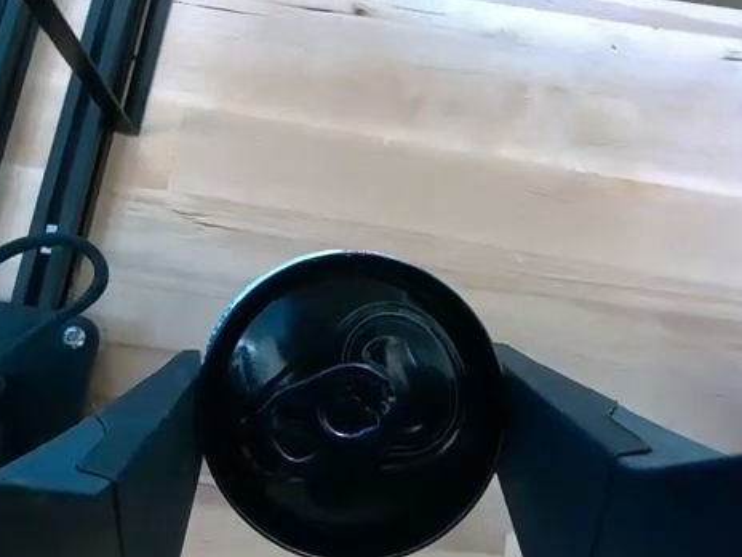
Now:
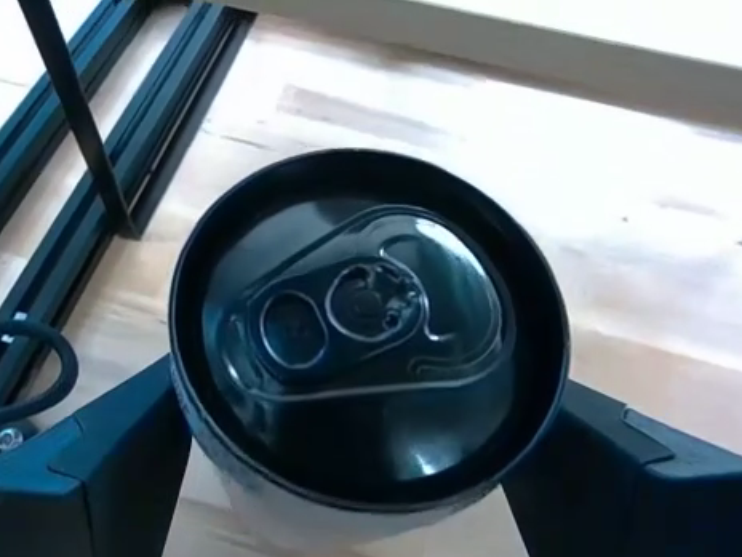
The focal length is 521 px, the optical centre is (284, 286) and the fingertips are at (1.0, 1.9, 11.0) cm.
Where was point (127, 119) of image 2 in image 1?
[98, 8]
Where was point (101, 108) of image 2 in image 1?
out of view
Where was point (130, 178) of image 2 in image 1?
[116, 72]
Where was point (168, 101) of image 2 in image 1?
out of view
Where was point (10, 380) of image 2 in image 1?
[59, 282]
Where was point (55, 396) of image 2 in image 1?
[94, 295]
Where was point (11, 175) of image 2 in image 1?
[0, 83]
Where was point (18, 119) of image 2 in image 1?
out of view
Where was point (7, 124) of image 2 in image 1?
out of view
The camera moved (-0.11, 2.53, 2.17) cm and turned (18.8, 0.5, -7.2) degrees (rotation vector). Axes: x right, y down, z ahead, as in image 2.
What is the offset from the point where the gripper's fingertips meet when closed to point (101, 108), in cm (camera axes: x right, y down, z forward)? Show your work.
In image 1: out of view, so can't triangulate
Estimated depth: about 28.8 cm
Right of the camera = (x - centre x) * depth / focal length = (101 - 284) * 28.8 / 521 = -10.1 cm
Down from the camera = (y - centre y) * depth / focal length = (108 - 286) * 28.8 / 521 = -9.8 cm
Offset = (right, down, depth) - fingertips = (-10.1, -9.8, 28.8) - (1.0, 1.9, 11.0) = (-11.1, -11.7, 17.8) cm
Between the fingers? no
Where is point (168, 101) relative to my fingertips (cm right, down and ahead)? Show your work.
In image 1: out of view, so can't triangulate
Estimated depth: about 27.4 cm
Right of the camera = (x - centre x) * depth / focal length = (168 - 284) * 27.4 / 521 = -6.1 cm
Down from the camera = (y - centre y) * depth / focal length = (101 - 286) * 27.4 / 521 = -9.7 cm
Offset = (right, down, depth) - fingertips = (-6.1, -9.7, 27.4) - (1.0, 1.9, 11.0) = (-7.1, -11.6, 16.4) cm
Between the fingers? no
